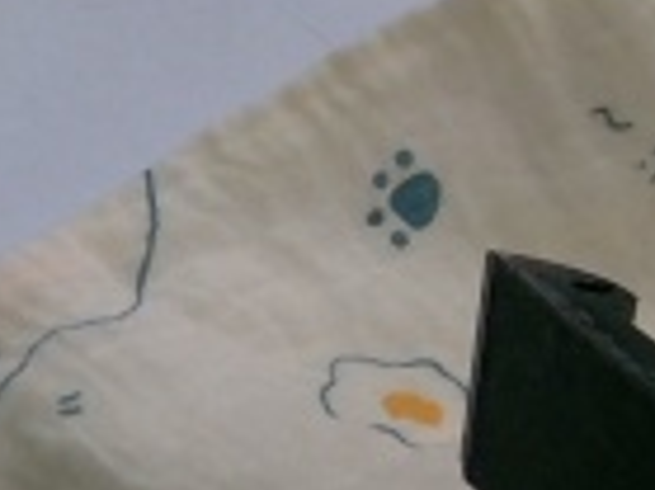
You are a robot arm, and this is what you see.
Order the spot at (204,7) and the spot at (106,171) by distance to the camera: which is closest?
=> The spot at (106,171)
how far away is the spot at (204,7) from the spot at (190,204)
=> Roughly 7 cm
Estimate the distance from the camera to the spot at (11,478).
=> Roughly 13 cm
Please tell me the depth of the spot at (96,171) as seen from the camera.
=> Roughly 19 cm
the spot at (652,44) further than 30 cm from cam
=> Nope
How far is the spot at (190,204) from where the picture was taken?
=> Roughly 19 cm
